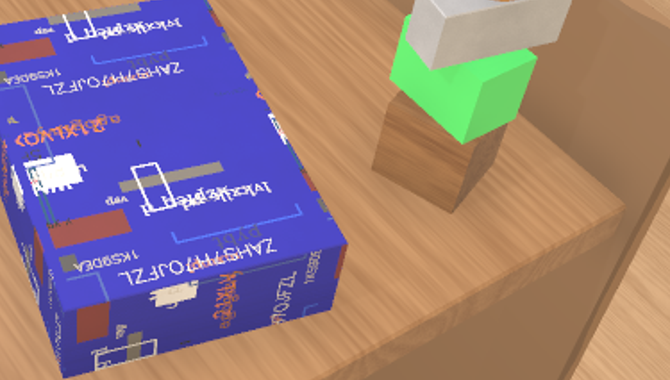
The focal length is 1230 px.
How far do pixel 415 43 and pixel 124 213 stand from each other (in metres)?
0.185

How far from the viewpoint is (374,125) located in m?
0.788

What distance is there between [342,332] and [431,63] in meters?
0.153

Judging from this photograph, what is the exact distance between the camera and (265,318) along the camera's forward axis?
0.658 meters

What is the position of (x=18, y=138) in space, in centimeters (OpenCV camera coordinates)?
(-17.0, -2.8, 65.1)

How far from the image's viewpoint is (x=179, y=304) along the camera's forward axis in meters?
0.615

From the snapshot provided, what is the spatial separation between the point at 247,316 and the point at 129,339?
0.216 feet

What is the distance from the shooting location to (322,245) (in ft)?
2.083

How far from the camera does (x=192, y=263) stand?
612mm

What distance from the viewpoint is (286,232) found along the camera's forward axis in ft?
2.089

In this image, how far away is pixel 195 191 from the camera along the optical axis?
0.646m

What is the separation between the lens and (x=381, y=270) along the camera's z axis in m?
0.706

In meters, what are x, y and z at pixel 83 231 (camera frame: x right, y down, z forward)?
(-0.127, 0.021, 0.615)
